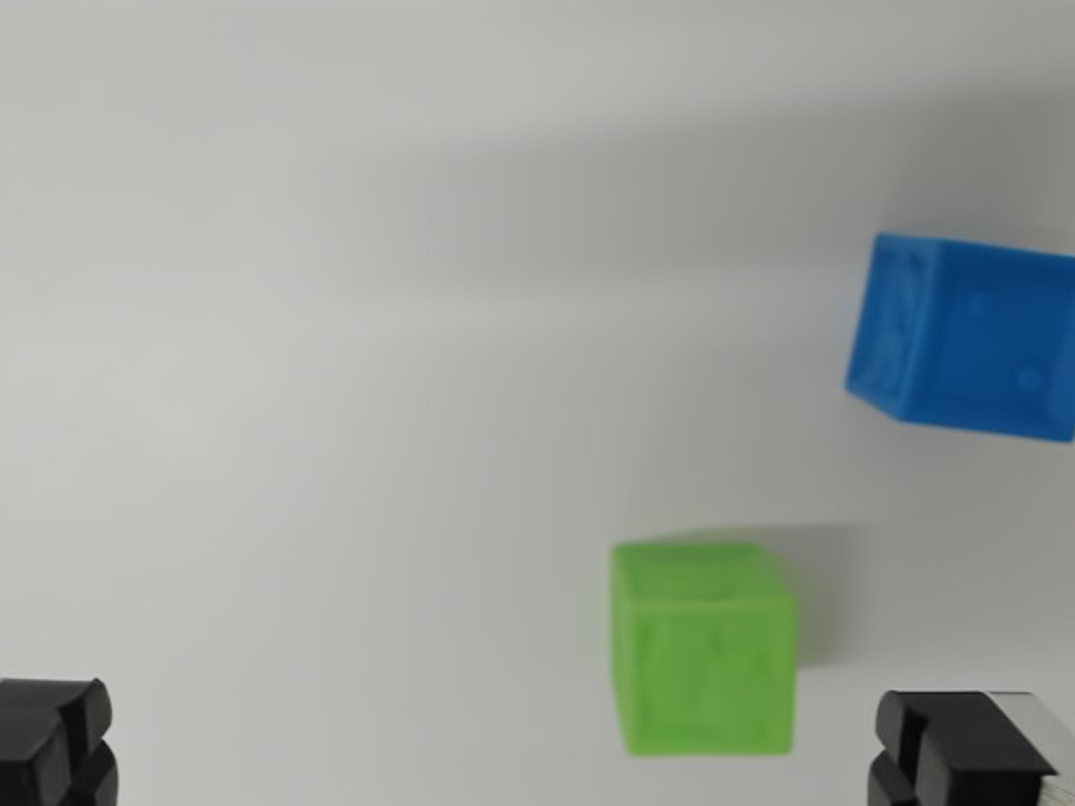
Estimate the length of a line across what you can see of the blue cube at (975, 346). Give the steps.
True span ~ 5.3 cm
Edges: (964, 429), (990, 245)
Span in the image = sqrt((990 - 964)**2 + (429 - 245)**2) = 186 px
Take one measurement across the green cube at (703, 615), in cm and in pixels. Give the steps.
True span ~ 7.4 cm
Edges: (703, 541), (703, 753)
Span in the image = 753 - 541 = 212 px
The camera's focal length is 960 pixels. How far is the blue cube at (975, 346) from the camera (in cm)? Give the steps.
Distance = focal length * true span / span in the image = 960 * 5.3 / 186 = 27.4 cm
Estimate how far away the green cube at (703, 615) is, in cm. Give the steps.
Distance = focal length * true span / span in the image = 960 * 7.4 / 212 = 33.5 cm
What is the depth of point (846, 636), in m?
0.360
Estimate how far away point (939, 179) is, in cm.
32.1
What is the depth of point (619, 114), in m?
0.318
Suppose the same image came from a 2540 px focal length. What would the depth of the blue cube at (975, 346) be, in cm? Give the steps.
Distance = focal length * true span / span in the image = 2540 * 5.3 / 186 = 72.4 cm
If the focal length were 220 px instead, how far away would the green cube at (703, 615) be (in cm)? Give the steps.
Distance = focal length * true span / span in the image = 220 * 7.4 / 212 = 7.7 cm
